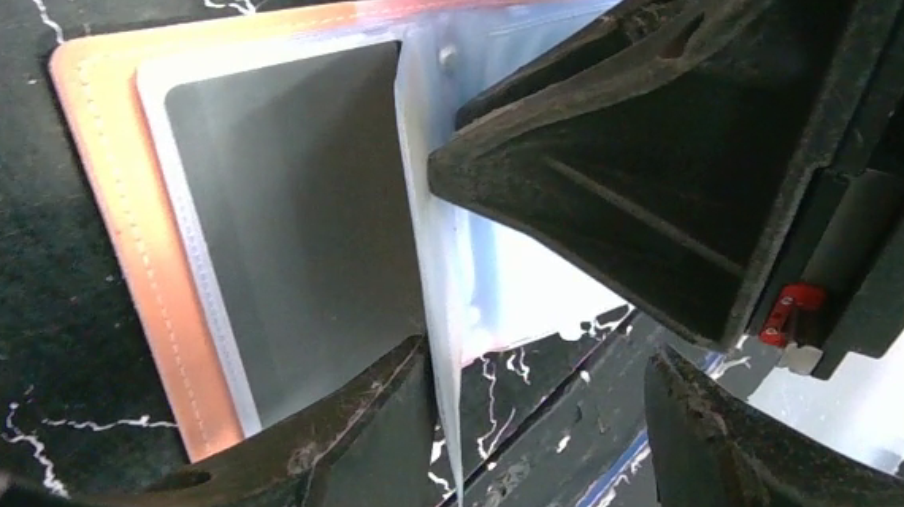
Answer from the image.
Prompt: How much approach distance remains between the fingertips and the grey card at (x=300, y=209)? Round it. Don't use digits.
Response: Three centimetres

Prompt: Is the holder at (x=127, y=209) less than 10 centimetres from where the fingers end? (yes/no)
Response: Yes

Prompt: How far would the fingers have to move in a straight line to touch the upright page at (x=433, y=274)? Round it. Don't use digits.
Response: Three centimetres

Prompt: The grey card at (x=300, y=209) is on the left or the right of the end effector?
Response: Left

